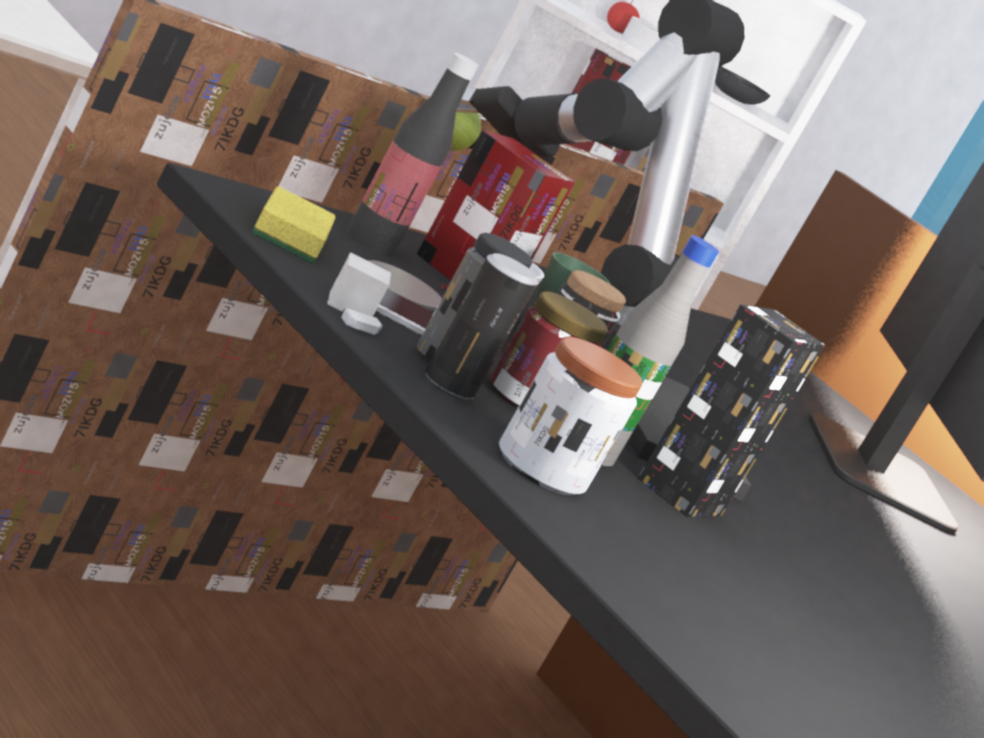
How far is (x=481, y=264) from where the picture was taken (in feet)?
5.87

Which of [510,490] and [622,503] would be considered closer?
[510,490]

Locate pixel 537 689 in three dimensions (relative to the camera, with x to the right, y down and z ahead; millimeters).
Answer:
(69, 488, 2885)

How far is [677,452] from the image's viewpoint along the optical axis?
5.930 feet

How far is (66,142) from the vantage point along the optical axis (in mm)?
2128

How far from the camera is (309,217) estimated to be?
1965 millimetres

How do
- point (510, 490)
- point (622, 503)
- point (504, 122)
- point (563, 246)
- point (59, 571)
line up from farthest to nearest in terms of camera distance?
point (563, 246)
point (59, 571)
point (504, 122)
point (622, 503)
point (510, 490)

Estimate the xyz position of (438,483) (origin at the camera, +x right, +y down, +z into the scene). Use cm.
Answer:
(-7.9, 17.0, 280.8)

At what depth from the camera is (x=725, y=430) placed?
5.838ft

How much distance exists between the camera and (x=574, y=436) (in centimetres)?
165.3

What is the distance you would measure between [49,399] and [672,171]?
2.628 ft

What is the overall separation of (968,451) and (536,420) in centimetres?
65.8

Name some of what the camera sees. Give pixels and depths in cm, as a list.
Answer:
- box (496, 202): 210.9 cm
- coaster (410, 286): 202.2 cm

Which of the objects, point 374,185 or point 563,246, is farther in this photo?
point 563,246

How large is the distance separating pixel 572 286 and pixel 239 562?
855mm

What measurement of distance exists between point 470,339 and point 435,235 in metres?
0.42

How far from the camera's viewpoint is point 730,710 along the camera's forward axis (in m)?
1.43

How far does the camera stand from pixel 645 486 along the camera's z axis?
1.82m
